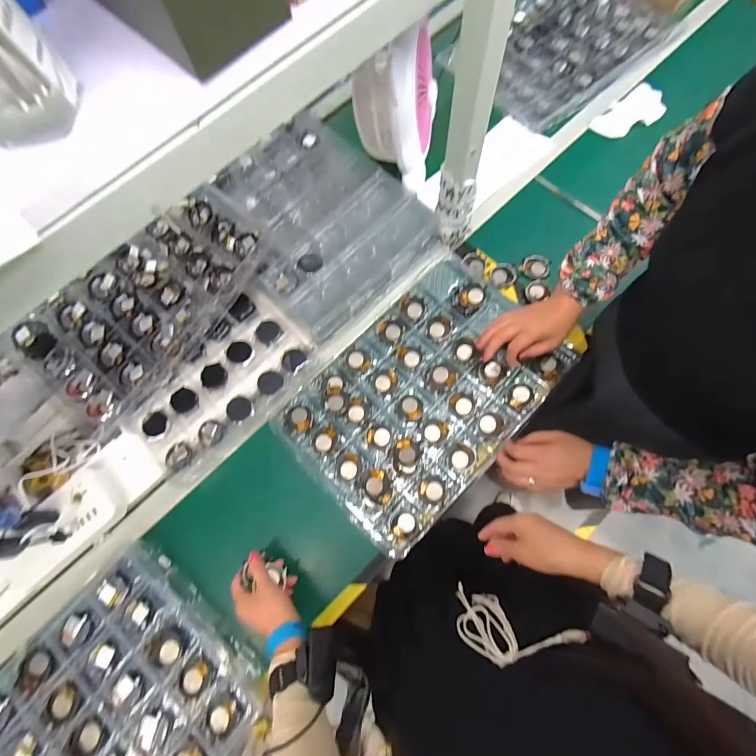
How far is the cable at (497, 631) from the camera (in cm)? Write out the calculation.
Edge pixels: (456, 591), (587, 642)
Actual span ≈ 15.4 cm
Apparent span = √((587 - 456)² + (642 - 591)²) = 141 px
Focal length ≈ 390 px
Depth = focal length · actual span / apparent span = 390 · 15.4 / 141 = 42.6 cm
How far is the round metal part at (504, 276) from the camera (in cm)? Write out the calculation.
Edge pixels: (489, 276), (517, 276)
Actual span ≈ 5.1 cm
Apparent span = 517 - 489 = 28 px
Depth = focal length · actual span / apparent span = 390 · 5.1 / 28 = 71.0 cm
